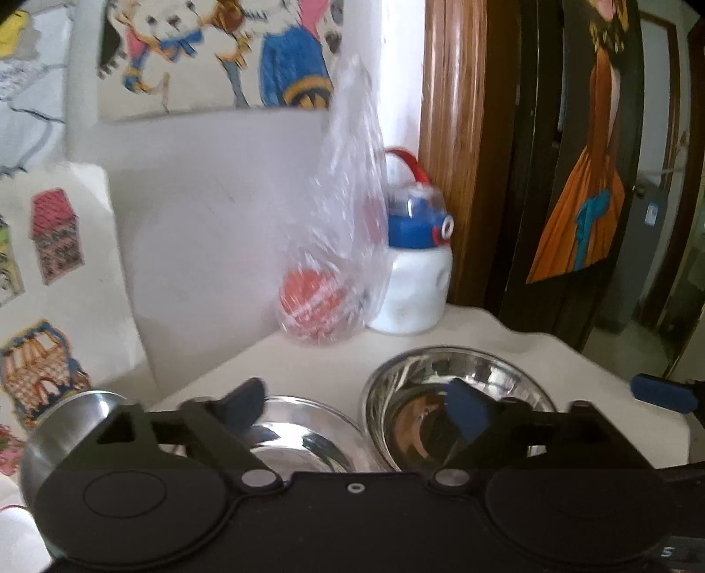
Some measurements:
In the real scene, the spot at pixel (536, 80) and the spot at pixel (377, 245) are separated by 48 cm, point to point.
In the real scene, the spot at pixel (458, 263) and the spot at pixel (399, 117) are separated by 21 cm, point to point.
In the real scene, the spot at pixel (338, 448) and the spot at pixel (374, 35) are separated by 45 cm, point to point.
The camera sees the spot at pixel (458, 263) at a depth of 41 cm.
